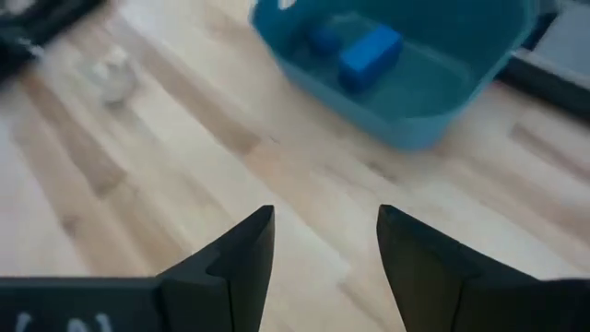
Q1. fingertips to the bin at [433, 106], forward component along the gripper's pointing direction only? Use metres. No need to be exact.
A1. 0.20 m

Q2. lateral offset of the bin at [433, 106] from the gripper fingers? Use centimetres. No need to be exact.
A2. right: 12 cm

